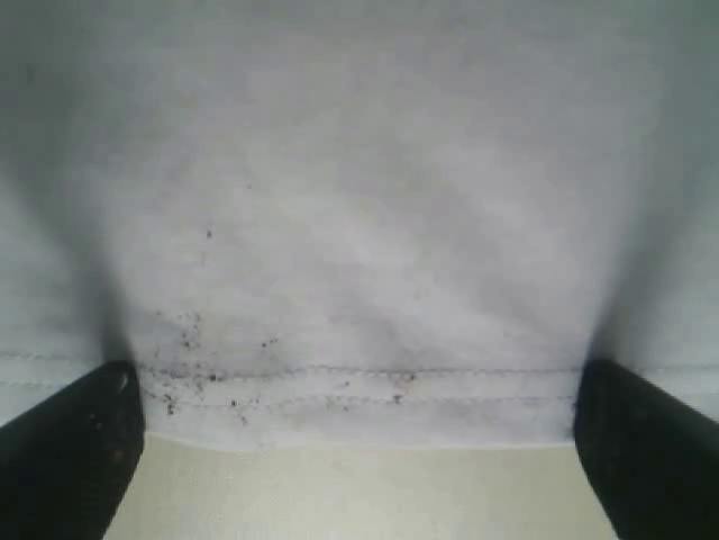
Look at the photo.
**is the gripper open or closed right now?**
it's open

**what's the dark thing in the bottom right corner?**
a gripper finger

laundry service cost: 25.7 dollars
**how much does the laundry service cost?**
the laundry service costs 25.7 dollars.

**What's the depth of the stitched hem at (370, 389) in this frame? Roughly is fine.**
12cm from the camera.

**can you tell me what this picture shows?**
a close-up of pale fabric with a stitched edge and small dark specks, lying on a light surface with dark gripper fingers on either side.

